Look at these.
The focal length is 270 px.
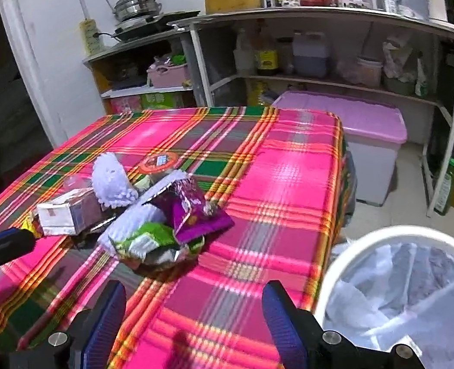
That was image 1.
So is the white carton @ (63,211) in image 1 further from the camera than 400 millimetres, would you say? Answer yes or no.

No

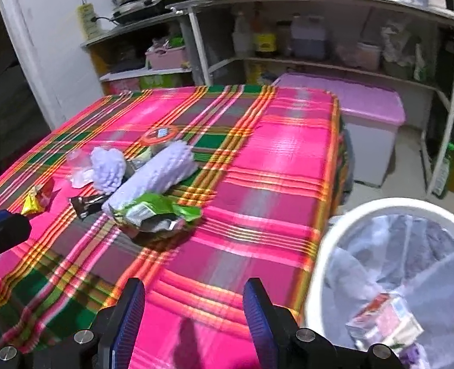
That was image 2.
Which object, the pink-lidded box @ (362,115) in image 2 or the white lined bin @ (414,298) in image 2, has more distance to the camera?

Ranking the pink-lidded box @ (362,115) in image 2 and the white lined bin @ (414,298) in image 2 by depth, the farther comes out as the pink-lidded box.

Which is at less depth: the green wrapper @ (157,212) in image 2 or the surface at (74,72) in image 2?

From the camera's viewpoint, the closer of the green wrapper @ (157,212) in image 2 and the surface at (74,72) in image 2 is the green wrapper @ (157,212) in image 2.

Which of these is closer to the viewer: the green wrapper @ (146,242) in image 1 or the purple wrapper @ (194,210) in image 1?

The green wrapper @ (146,242) in image 1 and the purple wrapper @ (194,210) in image 1 differ in depth, and the closer of them is the green wrapper.

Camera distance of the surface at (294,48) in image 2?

From the lens, the surface at (294,48) in image 2 is about 1096 millimetres away.

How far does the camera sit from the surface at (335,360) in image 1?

In camera coordinates, the surface at (335,360) in image 1 has a depth of 60 millimetres.

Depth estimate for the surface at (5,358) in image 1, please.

The distance from the camera to the surface at (5,358) in image 1 is 46 millimetres.

